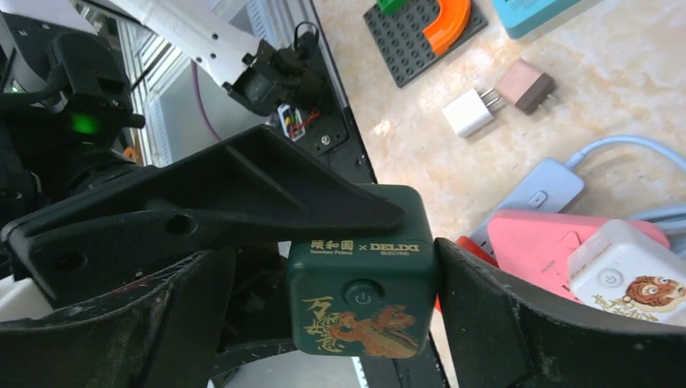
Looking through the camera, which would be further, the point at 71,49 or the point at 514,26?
the point at 514,26

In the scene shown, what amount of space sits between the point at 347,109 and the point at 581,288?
376 mm

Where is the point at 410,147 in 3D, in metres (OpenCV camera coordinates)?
(0.090, -0.065, 0.466)

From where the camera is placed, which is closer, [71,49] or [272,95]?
[71,49]

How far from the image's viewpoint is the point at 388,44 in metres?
0.475

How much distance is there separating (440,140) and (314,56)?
255mm

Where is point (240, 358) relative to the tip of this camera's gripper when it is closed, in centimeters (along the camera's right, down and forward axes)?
(-4.5, 5.6, 1.6)

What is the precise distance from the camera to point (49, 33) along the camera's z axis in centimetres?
21.2

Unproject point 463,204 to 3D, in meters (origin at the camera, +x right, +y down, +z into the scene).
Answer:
(0.146, 0.010, 0.426)

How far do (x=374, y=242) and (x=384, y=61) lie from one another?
1.339 ft

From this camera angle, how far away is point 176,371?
9.5 centimetres

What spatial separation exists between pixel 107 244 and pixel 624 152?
1.374 feet

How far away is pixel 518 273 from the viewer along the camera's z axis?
332 mm

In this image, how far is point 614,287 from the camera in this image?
244mm

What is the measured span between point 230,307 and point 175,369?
8.9cm

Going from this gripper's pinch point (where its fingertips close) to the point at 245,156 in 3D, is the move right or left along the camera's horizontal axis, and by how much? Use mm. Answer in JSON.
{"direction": "left", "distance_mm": 39}

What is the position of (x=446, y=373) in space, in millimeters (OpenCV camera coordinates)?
(129, 222, 435)

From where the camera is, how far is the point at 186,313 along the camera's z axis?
0.100 meters

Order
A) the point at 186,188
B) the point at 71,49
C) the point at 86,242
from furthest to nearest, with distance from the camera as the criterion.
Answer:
the point at 71,49, the point at 186,188, the point at 86,242

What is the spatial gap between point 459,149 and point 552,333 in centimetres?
38.6

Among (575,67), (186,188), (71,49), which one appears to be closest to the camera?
(186,188)

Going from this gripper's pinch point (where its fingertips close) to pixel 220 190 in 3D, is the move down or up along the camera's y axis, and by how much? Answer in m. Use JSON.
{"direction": "up", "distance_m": 0.023}

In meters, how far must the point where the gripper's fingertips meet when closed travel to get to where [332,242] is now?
0.020

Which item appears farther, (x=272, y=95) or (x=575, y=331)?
(x=272, y=95)

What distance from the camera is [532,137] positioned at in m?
0.382

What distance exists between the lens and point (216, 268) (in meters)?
0.125

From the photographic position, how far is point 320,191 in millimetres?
144
